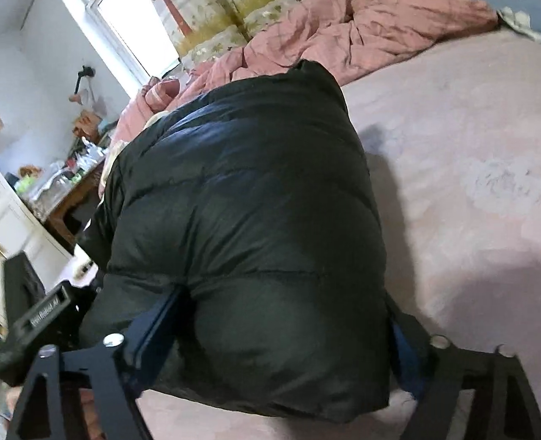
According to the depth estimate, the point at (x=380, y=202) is 18.7 centimeters from the camera.
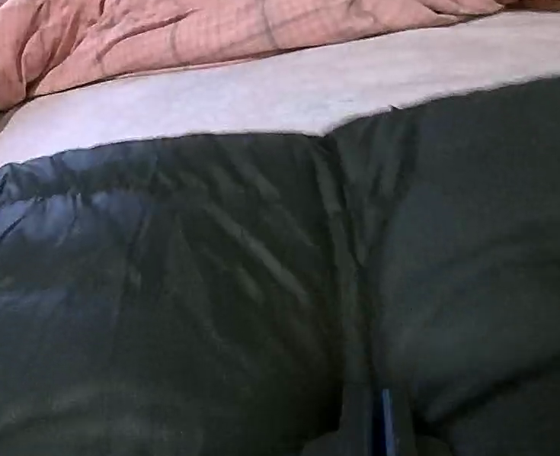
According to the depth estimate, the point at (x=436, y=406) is 10.6 centimeters from the camera.
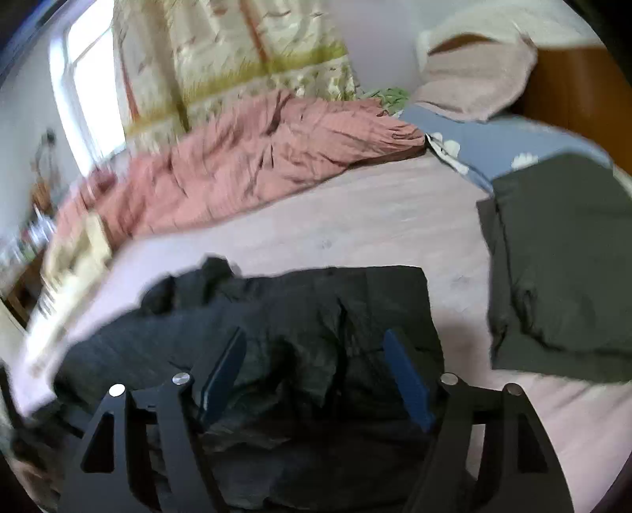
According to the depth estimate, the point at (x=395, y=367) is 9.6 centimeters from the camera.
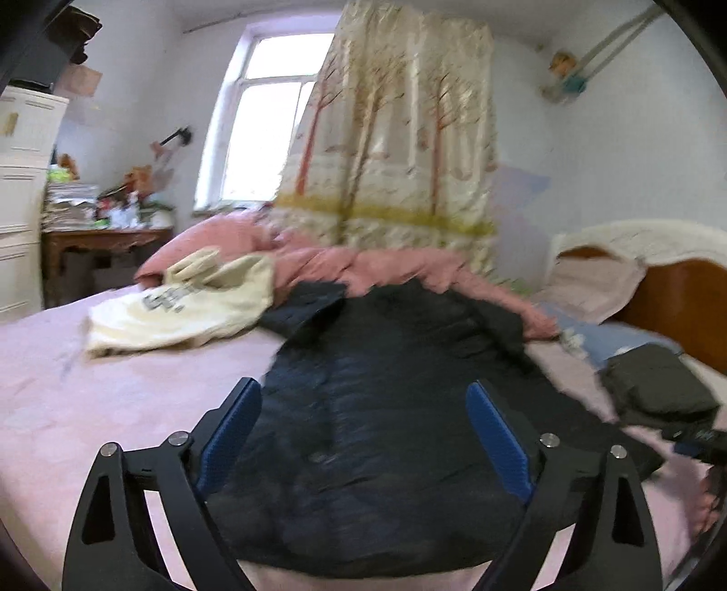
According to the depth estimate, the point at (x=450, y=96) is 121.9 centimeters from the camera.
